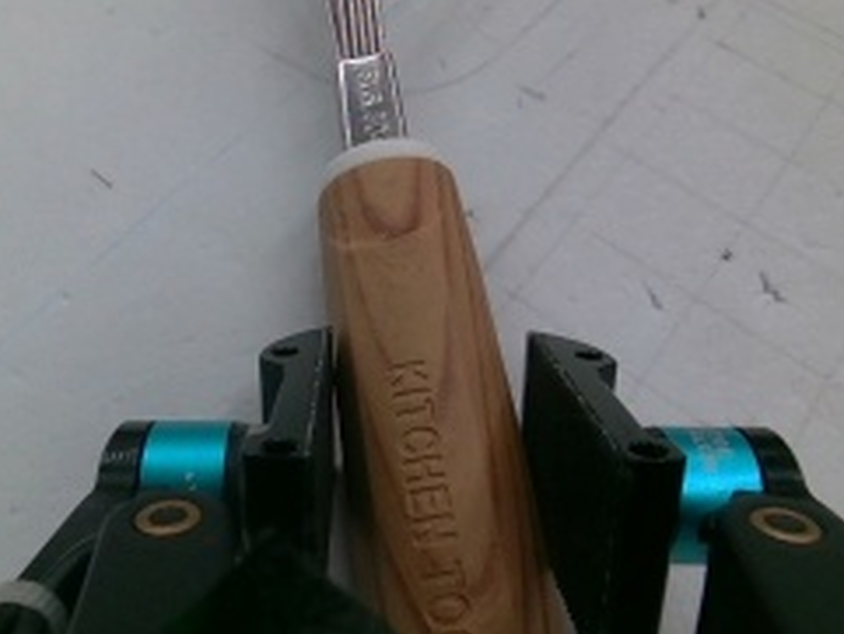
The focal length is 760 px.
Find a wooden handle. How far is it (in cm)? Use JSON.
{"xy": [411, 292], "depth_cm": 8.8}
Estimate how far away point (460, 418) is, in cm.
8.2
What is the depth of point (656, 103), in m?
0.148
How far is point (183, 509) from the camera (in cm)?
6.9
